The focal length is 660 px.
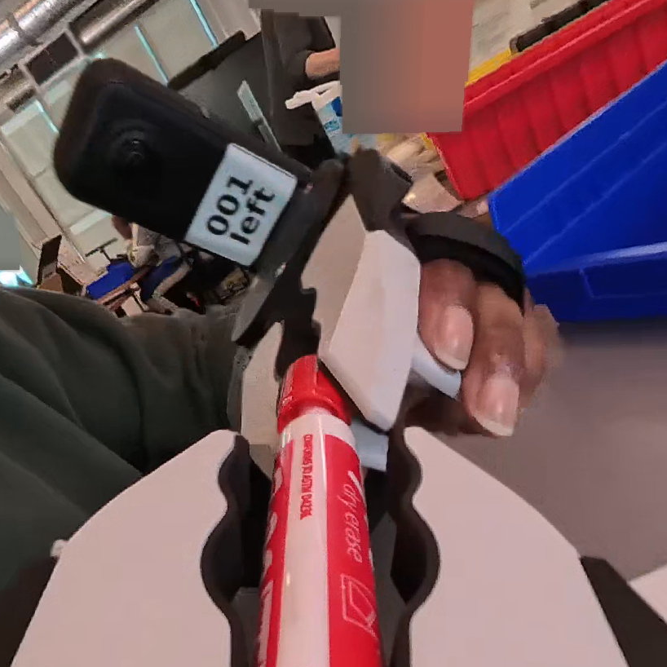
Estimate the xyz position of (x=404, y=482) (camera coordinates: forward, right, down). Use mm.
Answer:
(121, 13, 29)

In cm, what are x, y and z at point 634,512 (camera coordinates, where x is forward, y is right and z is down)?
(27.5, 13.0, 7.9)

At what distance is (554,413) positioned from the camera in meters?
0.382

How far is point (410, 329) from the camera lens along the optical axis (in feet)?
0.515

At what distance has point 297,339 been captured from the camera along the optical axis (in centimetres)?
20.7

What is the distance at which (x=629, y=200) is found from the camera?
1.775 ft

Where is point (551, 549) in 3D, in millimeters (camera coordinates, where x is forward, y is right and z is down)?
(91, 32, 32)

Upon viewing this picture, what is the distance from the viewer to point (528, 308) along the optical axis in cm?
25.1

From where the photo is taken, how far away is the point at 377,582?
311 millimetres

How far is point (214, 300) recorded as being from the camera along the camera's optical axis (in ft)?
13.713

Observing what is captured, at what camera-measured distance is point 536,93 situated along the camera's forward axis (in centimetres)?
82.7

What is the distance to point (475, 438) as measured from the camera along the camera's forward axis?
398mm
